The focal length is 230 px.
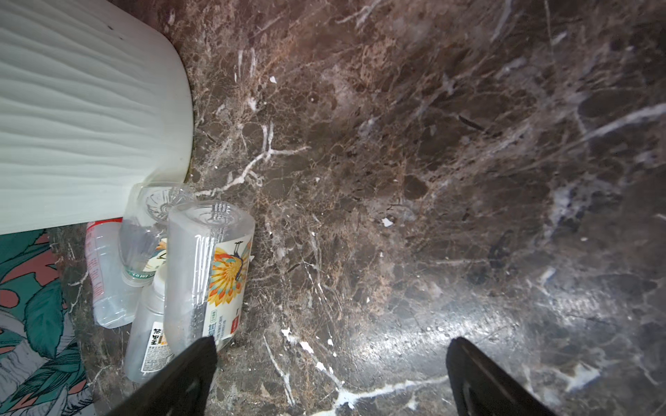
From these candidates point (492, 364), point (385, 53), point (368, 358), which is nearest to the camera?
point (492, 364)

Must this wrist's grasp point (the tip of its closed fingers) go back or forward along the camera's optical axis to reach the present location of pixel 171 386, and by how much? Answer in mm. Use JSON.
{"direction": "back", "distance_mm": 26}

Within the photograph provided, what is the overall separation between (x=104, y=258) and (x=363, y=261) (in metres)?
0.356

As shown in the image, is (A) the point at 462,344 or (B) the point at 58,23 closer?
(A) the point at 462,344

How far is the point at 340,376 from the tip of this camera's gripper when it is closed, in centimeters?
14.4

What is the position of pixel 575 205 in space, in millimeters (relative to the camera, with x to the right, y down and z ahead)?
(135, -4, 128)

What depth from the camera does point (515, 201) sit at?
0.459 ft

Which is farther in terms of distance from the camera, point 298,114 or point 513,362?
point 298,114

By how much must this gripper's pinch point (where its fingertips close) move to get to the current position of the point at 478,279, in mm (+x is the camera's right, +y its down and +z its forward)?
(97, -11, 58)

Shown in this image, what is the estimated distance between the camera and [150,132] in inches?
9.17

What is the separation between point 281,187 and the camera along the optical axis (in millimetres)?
223

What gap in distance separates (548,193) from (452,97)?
0.251ft

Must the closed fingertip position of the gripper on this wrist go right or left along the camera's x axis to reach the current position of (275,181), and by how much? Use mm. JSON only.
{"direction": "left", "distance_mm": 53}

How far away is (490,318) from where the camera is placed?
15.2 cm

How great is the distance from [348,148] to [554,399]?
200 millimetres

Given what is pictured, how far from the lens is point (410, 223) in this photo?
6.69 inches

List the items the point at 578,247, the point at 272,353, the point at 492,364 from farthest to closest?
the point at 272,353, the point at 578,247, the point at 492,364

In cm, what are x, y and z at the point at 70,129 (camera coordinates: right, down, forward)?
(-20.5, -6.3, 18.4)

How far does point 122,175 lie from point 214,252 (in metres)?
0.133

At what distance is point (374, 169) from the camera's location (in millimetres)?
179

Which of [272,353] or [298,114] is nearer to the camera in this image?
[298,114]

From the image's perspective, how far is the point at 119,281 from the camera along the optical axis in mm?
313

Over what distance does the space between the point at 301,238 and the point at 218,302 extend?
0.300 ft

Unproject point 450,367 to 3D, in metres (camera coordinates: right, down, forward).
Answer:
(0.048, 0.057, 0.093)

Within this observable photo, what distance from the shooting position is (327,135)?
0.638 feet

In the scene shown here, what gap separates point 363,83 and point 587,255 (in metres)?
0.169

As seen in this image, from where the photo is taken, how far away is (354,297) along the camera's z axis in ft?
0.647
